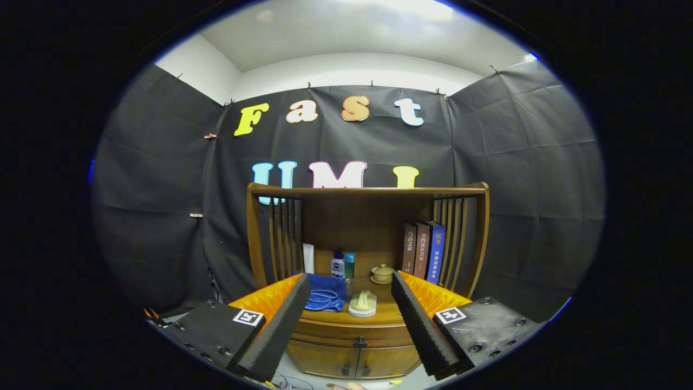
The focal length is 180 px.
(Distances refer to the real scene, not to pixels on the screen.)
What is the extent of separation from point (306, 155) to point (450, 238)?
0.96m

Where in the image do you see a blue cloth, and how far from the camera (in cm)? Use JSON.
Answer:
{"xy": [326, 294], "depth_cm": 43.8}

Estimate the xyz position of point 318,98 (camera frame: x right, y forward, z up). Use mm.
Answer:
(-240, 1086, 886)

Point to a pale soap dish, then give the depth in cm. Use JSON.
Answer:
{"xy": [363, 304], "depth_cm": 39.4}

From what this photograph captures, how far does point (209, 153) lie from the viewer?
3.341 feet

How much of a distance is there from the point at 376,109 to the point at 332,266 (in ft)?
3.78

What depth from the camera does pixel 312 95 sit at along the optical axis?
1.09 meters

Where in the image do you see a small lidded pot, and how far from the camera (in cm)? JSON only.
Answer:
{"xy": [382, 273], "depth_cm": 58.1}

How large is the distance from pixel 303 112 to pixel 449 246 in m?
1.26

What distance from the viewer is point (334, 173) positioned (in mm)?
1059

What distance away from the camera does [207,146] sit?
1.01 metres

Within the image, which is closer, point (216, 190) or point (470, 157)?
point (470, 157)

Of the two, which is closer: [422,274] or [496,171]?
[422,274]

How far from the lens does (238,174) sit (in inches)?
41.41

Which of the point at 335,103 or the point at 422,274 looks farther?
the point at 335,103

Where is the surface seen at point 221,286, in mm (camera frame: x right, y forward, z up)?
(-1067, 1007, -803)

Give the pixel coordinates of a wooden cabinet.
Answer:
(352, 357)

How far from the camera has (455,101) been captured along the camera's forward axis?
0.99 meters

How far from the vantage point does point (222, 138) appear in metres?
1.06

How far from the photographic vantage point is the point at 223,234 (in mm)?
1048

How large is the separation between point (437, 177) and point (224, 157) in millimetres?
1506
